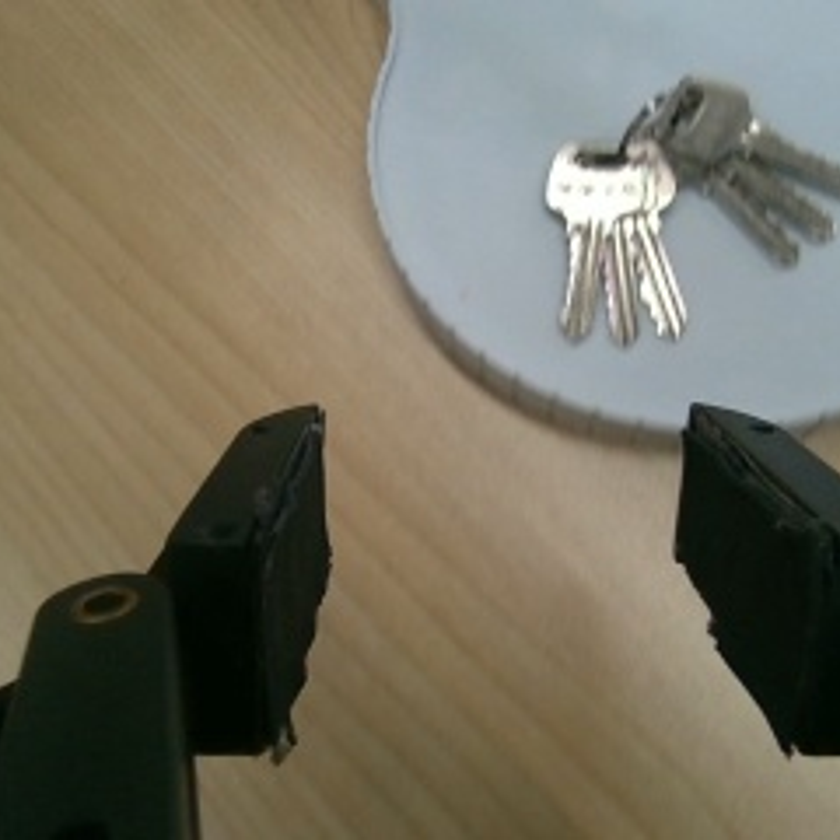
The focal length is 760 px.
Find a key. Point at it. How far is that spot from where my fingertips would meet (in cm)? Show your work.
Where the fingertips would meet: pixel (500, 463), depth ≈ 11.2 cm
Key: pixel (733, 155), depth ≈ 19.4 cm
Forward = object depth − fingertip depth = 19.4 − 11.2 = 8.2 cm
Right of the fingertips ≈ 6.6 cm
Down from the fingertips ≈ -7.4 cm
Distance = √(forward² + right² + down²) = √(8.2² + 6.6² + (-7.4)²) = 12.9 cm
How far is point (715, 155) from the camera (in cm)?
19.4
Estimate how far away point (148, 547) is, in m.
0.19
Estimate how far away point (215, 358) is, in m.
0.21
